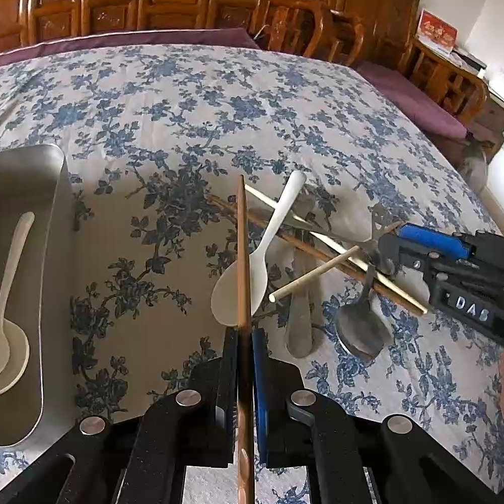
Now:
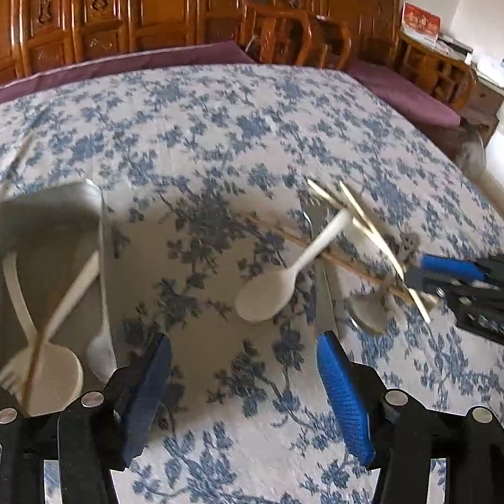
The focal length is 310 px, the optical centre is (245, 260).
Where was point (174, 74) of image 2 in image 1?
[174, 51]
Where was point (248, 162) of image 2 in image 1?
[236, 143]
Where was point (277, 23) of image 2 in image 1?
[289, 13]
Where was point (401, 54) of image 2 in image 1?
[413, 60]
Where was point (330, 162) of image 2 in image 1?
[326, 153]
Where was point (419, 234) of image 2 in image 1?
hidden
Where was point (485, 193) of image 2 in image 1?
[486, 208]
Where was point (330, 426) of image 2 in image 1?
hidden
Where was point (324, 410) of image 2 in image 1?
hidden
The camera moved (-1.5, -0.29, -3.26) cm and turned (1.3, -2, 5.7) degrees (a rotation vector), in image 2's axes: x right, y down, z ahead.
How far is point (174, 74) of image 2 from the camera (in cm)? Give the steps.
Match in image 1: (174, 51)
Lens distortion: too large to triangulate
Estimated depth ≈ 52.2 cm
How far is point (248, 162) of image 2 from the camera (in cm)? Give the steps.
Match in image 1: (236, 143)
Lens distortion: too large to triangulate
Estimated depth ≈ 35.7 cm
